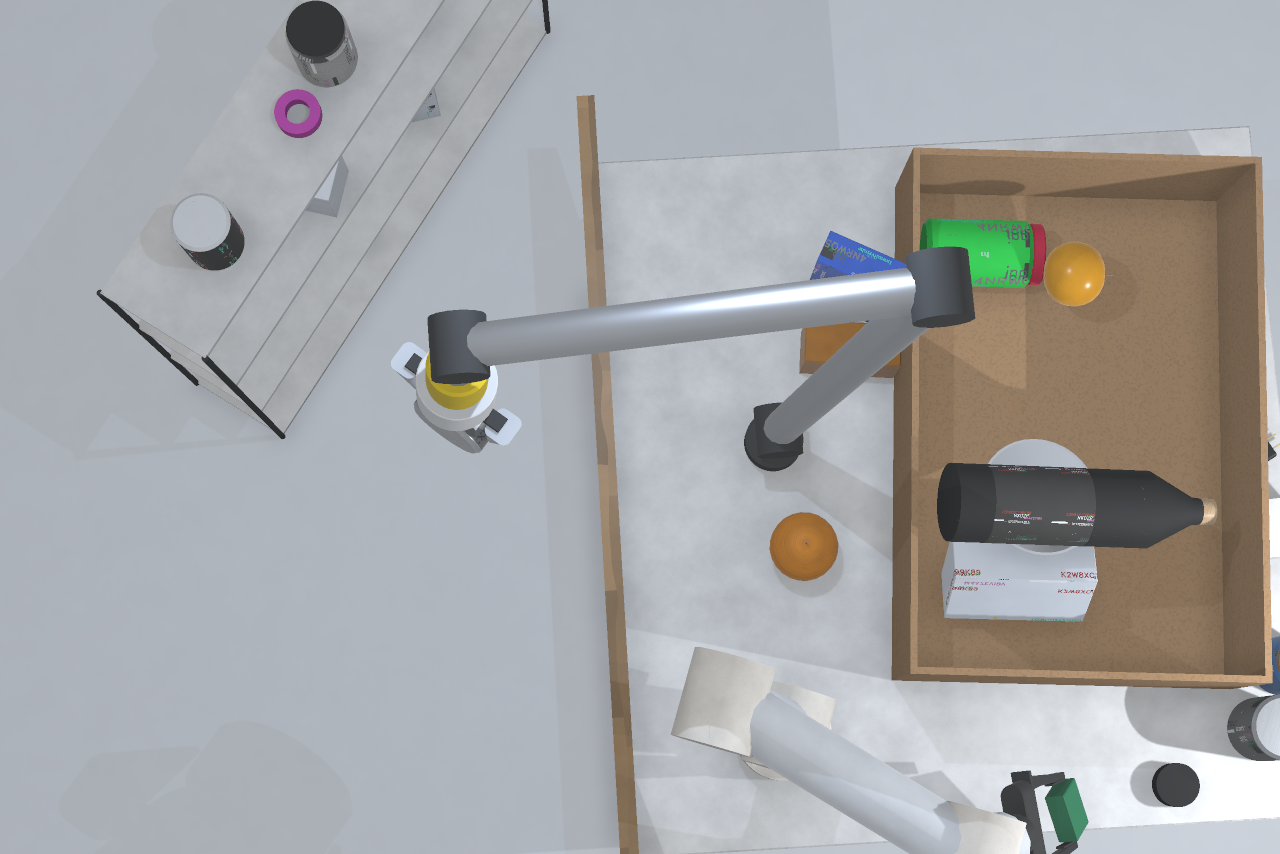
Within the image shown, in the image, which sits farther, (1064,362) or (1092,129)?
(1092,129)

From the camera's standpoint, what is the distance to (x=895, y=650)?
255.7 cm

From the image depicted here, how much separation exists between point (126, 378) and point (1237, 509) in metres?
1.74

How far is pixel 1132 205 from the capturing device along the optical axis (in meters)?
2.68

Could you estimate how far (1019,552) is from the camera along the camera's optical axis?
2512 mm

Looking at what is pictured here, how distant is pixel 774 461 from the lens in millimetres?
2591

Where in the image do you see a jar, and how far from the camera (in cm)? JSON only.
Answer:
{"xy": [993, 249], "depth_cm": 258.5}

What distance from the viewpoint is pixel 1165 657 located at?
259.0 centimetres

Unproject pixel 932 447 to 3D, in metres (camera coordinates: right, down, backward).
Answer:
(0.350, 0.025, -2.627)

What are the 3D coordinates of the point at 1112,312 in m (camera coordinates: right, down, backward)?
(0.572, -0.139, -2.655)

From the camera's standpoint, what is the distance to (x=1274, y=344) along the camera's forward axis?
344.7 cm

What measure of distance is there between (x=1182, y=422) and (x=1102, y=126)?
0.99 meters

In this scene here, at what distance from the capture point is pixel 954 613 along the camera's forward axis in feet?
8.40

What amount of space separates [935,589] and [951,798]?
245mm

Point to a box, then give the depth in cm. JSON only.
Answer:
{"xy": [1017, 583], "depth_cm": 250.0}

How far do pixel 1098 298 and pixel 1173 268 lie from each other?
100 millimetres

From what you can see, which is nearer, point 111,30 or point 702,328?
point 702,328

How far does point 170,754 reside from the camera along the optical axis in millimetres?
3333

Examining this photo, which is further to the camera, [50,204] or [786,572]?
[50,204]
